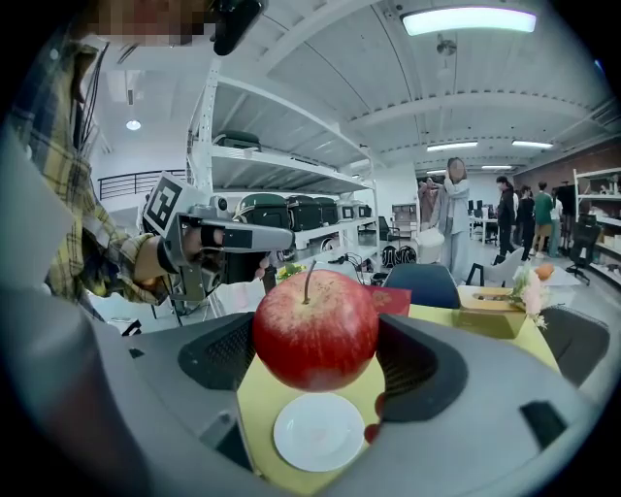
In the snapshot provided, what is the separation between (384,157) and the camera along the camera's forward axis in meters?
4.18

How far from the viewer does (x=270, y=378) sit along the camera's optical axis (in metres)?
0.27

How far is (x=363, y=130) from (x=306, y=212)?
3.07 metres

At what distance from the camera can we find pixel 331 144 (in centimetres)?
133.2

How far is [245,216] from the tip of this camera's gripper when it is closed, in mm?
670

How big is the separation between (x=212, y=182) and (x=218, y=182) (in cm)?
4.3

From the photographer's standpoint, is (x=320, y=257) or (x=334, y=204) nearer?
(x=334, y=204)

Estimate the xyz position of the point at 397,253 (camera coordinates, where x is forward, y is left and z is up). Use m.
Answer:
(2.619, -1.620, -0.183)

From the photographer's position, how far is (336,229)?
1.12 meters

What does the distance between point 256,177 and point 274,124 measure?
449 millimetres

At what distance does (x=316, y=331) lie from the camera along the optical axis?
0.206 ft

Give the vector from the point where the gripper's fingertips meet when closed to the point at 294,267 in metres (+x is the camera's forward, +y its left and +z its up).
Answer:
(0.758, 0.110, -0.085)

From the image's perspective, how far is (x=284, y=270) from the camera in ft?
2.86

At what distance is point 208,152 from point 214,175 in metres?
0.30

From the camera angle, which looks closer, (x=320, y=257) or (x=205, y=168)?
(x=205, y=168)

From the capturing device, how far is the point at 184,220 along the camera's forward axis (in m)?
0.13

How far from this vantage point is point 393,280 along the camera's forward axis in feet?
2.31

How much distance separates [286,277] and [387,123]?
3489 millimetres

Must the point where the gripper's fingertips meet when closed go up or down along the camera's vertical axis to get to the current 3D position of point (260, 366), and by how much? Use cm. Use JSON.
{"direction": "down", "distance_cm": 26.5}

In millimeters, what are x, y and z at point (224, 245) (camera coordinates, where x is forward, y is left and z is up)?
(147, 99, -1)

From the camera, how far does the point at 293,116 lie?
83.8cm

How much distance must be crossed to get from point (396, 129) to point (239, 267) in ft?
13.04

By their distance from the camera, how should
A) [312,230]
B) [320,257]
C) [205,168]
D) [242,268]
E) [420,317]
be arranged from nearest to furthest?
[242,268]
[420,317]
[205,168]
[312,230]
[320,257]

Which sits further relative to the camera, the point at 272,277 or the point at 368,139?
the point at 368,139

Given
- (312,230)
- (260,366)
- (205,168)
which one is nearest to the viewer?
(260,366)

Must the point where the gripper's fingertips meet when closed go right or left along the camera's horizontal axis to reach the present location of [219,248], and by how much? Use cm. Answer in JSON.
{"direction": "left", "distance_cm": 10.1}

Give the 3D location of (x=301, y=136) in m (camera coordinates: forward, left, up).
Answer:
(1.135, 0.114, 0.968)
